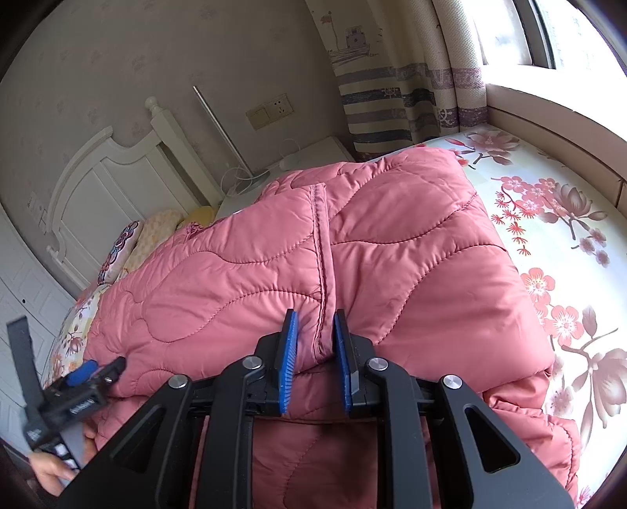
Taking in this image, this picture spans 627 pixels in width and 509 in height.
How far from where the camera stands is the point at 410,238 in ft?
0.400

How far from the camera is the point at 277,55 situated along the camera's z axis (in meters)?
0.671

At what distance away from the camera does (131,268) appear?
0.743m

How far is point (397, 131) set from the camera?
0.575 m

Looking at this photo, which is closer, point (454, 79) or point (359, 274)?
point (359, 274)

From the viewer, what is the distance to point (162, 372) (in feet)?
0.406

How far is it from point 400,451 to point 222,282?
137mm

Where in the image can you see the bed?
(568,255)

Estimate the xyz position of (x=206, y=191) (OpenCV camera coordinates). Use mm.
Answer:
(-479, -301, 970)

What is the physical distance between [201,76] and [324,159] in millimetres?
630

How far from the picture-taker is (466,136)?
0.840 feet

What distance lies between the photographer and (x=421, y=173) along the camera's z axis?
0.148 m

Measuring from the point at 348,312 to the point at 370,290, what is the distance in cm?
1.5

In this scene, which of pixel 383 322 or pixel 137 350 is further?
pixel 137 350

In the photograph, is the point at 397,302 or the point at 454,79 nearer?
the point at 397,302

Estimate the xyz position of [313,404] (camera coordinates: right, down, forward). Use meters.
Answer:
(0.000, 0.064, 0.093)

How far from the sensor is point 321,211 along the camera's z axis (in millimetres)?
164

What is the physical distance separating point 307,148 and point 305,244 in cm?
87.5
